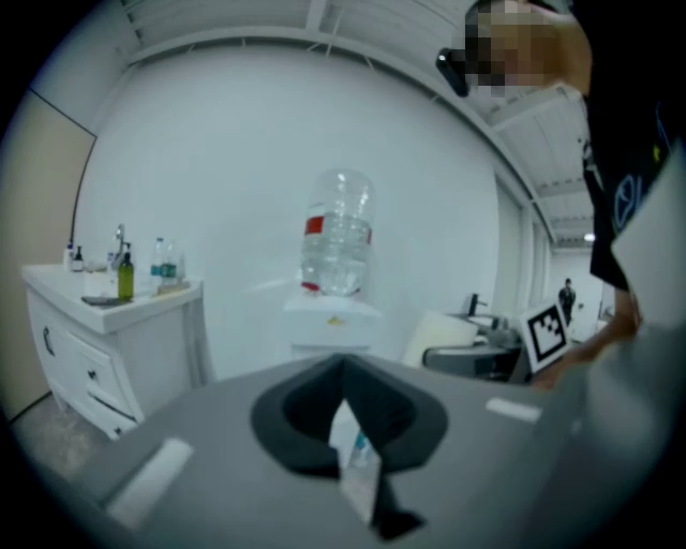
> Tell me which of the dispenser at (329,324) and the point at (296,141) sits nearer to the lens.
The dispenser at (329,324)
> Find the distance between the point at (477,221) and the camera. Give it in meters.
1.068 m
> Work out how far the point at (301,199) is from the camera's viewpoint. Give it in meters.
0.677 m
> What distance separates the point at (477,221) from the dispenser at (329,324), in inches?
55.8 in
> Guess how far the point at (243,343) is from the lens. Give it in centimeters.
64.3 cm
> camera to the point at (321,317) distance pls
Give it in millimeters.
416 mm
